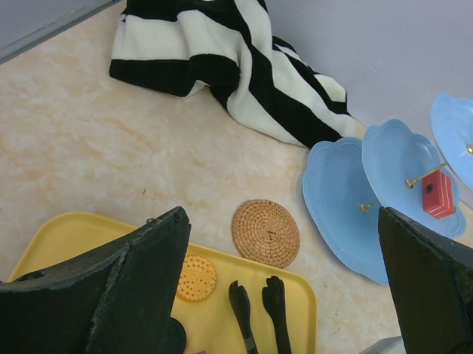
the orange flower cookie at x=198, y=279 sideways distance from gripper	9 cm left
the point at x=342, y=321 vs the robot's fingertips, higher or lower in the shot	lower
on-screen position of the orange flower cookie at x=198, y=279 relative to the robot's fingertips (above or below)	below
